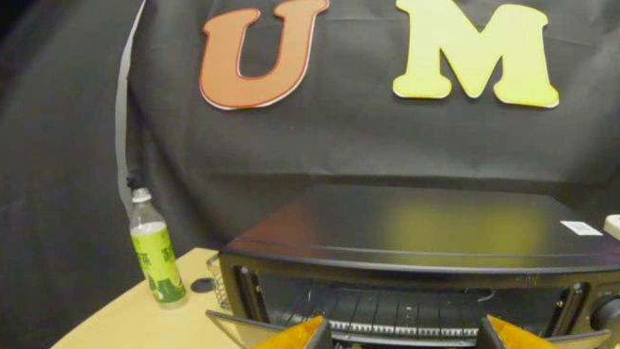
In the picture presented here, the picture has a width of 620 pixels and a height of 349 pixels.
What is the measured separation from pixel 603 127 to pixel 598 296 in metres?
0.541

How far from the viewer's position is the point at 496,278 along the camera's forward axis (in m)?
0.146

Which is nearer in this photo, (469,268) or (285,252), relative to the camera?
(469,268)

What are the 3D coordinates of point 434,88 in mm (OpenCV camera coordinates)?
(223, -196, 534)

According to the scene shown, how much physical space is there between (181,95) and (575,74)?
0.888 meters

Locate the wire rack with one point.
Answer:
(401, 315)

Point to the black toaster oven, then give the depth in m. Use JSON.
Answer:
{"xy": [439, 251], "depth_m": 0.181}

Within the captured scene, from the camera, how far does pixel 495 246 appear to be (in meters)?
0.177

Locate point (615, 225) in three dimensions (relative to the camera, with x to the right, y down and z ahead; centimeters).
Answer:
(39.7, 6.5, 25.3)

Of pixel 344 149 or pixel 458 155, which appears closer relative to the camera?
pixel 458 155

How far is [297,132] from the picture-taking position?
607 mm

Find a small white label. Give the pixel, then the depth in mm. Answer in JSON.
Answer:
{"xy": [580, 228], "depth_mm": 186}

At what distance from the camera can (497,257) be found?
6.32 inches

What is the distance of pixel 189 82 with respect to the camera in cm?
69.0

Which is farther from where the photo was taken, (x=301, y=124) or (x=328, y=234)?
(x=301, y=124)

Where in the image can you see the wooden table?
(109, 345)

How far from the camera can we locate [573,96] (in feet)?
1.447

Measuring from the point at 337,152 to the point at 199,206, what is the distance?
1.170 feet

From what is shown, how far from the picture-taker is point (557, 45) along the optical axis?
0.456 m

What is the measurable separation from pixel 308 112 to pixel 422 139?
228 mm

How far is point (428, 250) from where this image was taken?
184 millimetres
